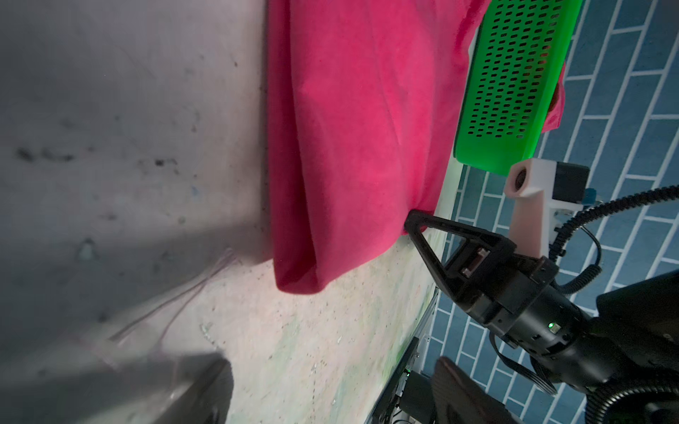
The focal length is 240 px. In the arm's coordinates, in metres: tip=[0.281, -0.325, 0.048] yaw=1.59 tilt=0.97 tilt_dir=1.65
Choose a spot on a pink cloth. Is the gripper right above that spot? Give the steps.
Pink cloth: at (369, 64)
Where the gripper would land: (267, 328)
Offset right in the image: about 0.050 m
Offset up in the image: about 0.104 m
Image right, in the arm's axes = (cos(yaw), sin(yaw)) = (cos(1.59), sin(1.59)) = (-0.019, 1.000)
Image up, in the arm's axes = (-sin(yaw), cos(yaw)) = (-1.000, -0.019)
Move = offset right * image right + offset up * image up = 0.050 * (-0.019, 1.000) + 0.104 * (-1.000, -0.019) = (-0.105, 0.048) m
Target = tip + move = (0.281, -0.325) + (-0.105, 0.048) = (0.176, -0.277) m
Distance to move = sqrt((-0.105)^2 + 0.048^2) = 0.115 m
Lined up (within 0.02 m)? 0.115 >= 0.02, so no
